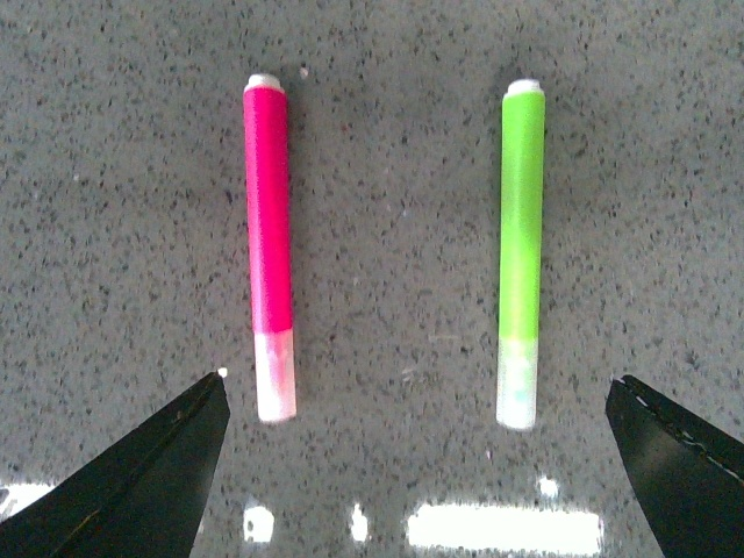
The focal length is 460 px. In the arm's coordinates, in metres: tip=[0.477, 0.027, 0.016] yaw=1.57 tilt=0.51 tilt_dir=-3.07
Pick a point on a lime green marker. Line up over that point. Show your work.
Lime green marker: pixel (523, 113)
Spot straight below the gripper: (399, 338)
Offset right in the picture: about 0.043 m
Offset up in the picture: about 0.084 m
Picture right, in the arm's axes = (cos(yaw), sin(yaw)) = (cos(1.57), sin(1.57)) = (0.001, 1.000)
Picture up, in the arm's axes = (-sin(yaw), cos(yaw)) = (-1.000, 0.001)
Move = offset right * picture right + offset up * picture up = 0.043 * (0.001, 1.000) + 0.084 * (-1.000, 0.001) = (-0.084, 0.043) m
Goal = tip + move = (0.477, 0.027) + (-0.084, 0.043) = (0.393, 0.070) m
Length of the move = sqrt((-0.084)^2 + 0.043^2) = 0.094 m
Lined up before the move (within 0.02 m)? 0.094 >= 0.02, so no
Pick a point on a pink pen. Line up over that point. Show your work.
Pink pen: pixel (264, 99)
Spot straight below the gripper: (399, 338)
Offset right in the picture: about -0.052 m
Offset up in the picture: about 0.088 m
Picture right, in the arm's axes = (cos(yaw), sin(yaw)) = (cos(1.57), sin(1.57)) = (0.001, 1.000)
Picture up, in the arm's axes = (-sin(yaw), cos(yaw)) = (-1.000, 0.001)
Move = offset right * picture right + offset up * picture up = -0.052 * (0.001, 1.000) + 0.088 * (-1.000, 0.001) = (-0.088, -0.052) m
Goal = tip + move = (0.477, 0.027) + (-0.088, -0.052) = (0.389, -0.025) m
Length of the move = sqrt((-0.088)^2 + (-0.052)^2) = 0.102 m
Lined up before the move (within 0.02 m)? 0.102 >= 0.02, so no
